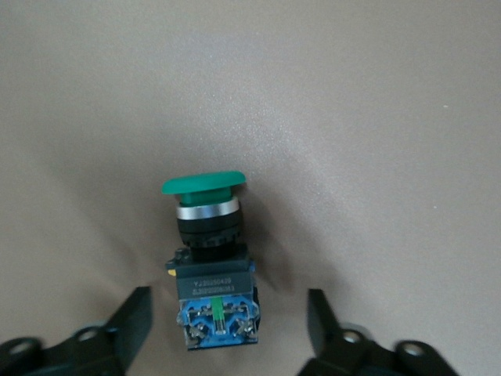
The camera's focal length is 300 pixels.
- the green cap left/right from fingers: Left by 0.3 in
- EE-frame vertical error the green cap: Up by 2.5 in
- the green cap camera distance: 4.8 in
